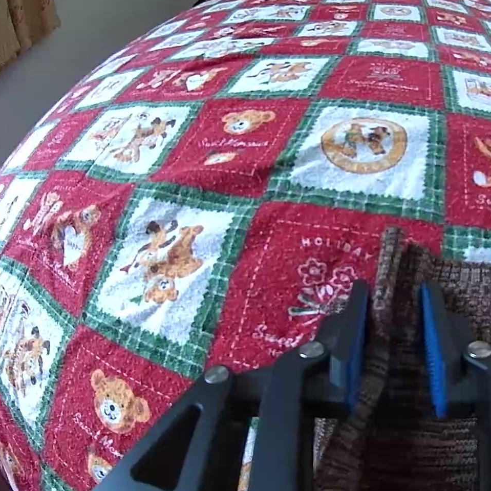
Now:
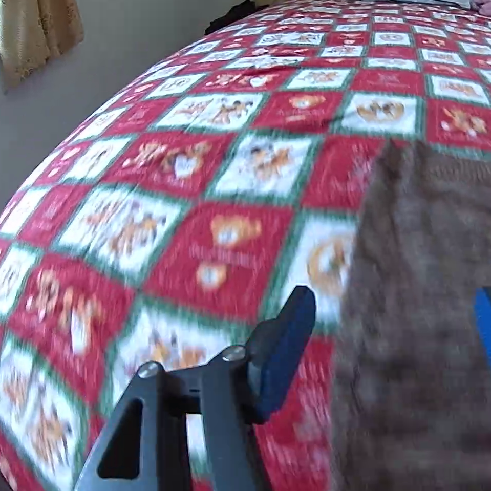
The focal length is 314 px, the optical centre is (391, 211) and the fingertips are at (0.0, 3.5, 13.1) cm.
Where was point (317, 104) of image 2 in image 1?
[261, 126]
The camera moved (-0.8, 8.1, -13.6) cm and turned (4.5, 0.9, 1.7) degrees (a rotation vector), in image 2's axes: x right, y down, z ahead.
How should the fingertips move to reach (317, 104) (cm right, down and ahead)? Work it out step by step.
Same point in image 1: (261, 126)
Lens distortion: large, but it has little effect on this depth
With the camera's turn undone = (261, 126) rotated by (-4.5, -0.9, -1.7) degrees = (255, 155)
Shift in x = 255 - 317 = -62 px
Pixels from centre = 255 - 391 = -136 px
Depth = (focal length * move right - pixels from centre * move ahead) / shift = (314 * (-0.8) - (-136) * (-13.6)) / (-62) = (-251.2 - 1849.6) / (-62) = -2100.8 / (-62) = 33.9 cm
Right of the camera ~ -8.5 cm
Down from the camera ~ -12.4 cm
From the fingertips = (right, down, depth) - fingertips = (-8.5, -12.4, 33.9) - (0.0, 3.5, 13.1) = (-8.5, -15.9, 20.8) cm
Between the fingers? no
